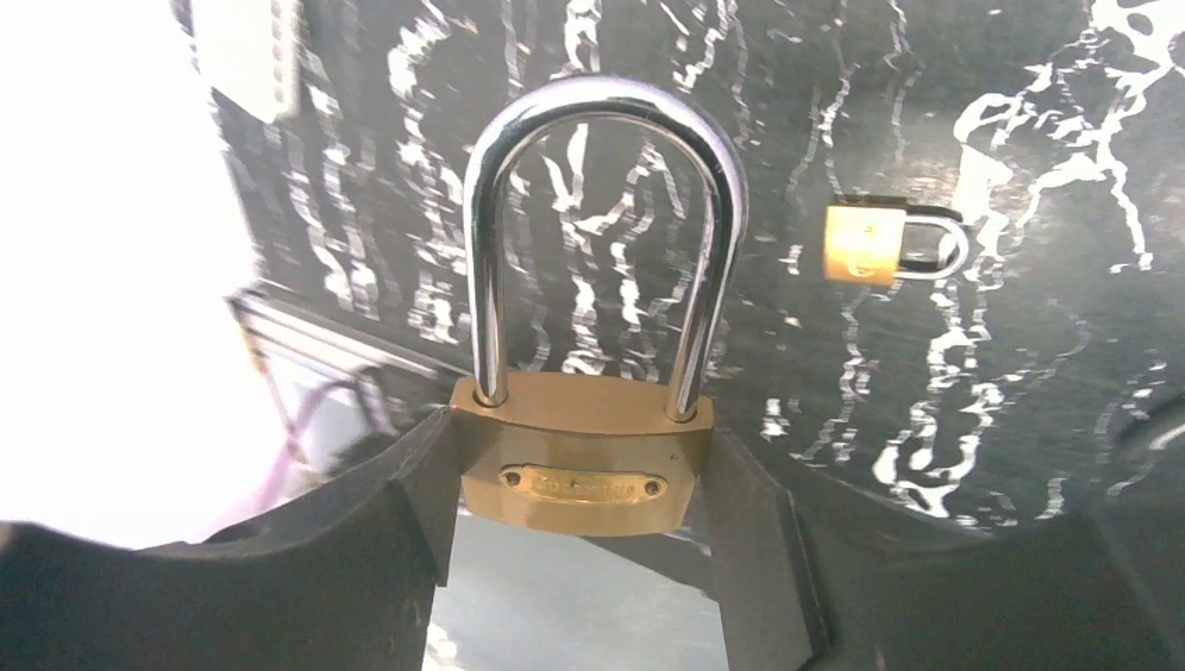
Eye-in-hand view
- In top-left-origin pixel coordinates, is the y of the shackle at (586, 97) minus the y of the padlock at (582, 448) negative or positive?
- Negative
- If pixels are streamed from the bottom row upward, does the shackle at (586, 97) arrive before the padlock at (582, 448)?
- No
